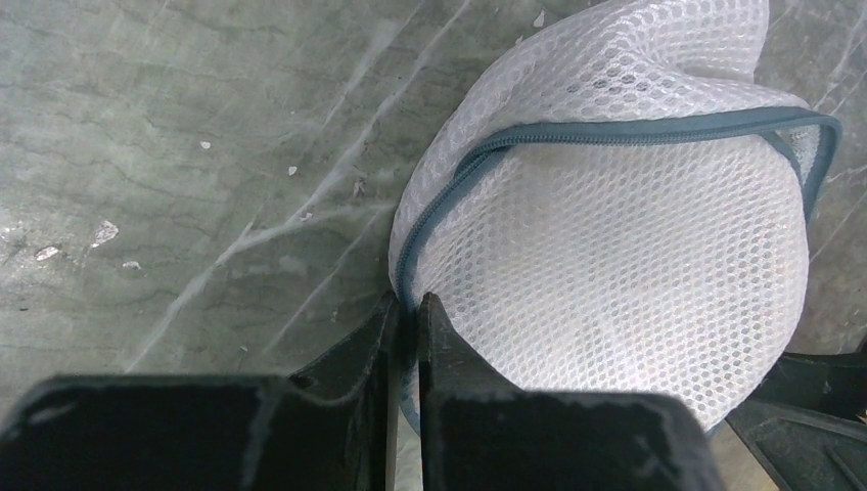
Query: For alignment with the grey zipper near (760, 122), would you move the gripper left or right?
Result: Right
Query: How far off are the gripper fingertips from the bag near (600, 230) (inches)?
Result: 2.6 in
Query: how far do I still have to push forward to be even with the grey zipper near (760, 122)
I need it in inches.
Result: 1.0 in
